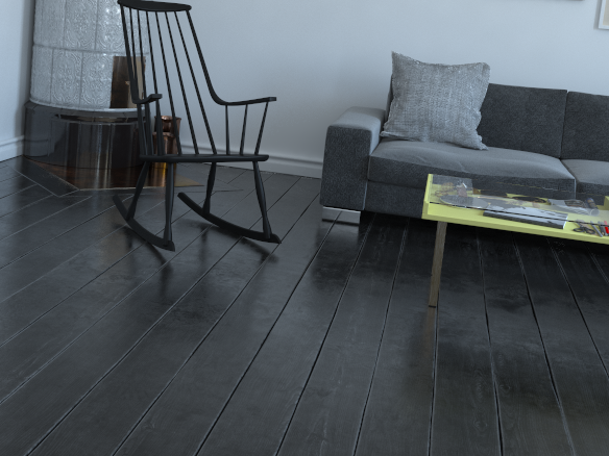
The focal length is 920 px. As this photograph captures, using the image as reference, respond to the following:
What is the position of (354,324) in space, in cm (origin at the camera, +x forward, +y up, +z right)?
(316, -32, 16)

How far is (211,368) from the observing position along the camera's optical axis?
265 cm

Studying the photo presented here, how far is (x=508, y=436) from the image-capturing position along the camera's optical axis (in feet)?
8.06

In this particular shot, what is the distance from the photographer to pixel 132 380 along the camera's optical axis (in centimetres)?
250

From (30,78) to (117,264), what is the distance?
2402 mm

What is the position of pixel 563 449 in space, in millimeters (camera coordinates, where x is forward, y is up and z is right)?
(2428, -547, 642)

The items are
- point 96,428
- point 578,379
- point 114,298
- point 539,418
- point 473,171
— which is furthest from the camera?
point 473,171

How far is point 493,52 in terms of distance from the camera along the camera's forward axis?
5.41m

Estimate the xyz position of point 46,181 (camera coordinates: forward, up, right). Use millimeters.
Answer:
(4790, 243, -1371)

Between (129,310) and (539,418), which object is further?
(129,310)

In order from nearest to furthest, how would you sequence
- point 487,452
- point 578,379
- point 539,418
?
1. point 487,452
2. point 539,418
3. point 578,379

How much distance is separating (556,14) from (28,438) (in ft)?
13.7

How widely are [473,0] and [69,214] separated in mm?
2709

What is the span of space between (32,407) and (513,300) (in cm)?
201

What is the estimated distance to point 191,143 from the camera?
5809 millimetres

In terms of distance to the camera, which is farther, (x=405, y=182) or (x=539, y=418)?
(x=405, y=182)

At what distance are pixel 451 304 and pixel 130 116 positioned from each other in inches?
101

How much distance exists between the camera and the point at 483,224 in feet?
10.7

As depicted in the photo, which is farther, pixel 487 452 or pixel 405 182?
pixel 405 182

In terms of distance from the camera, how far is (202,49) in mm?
5667

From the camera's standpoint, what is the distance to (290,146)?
5.71 metres

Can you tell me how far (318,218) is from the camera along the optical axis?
15.3 feet

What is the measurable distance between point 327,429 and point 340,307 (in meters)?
0.97
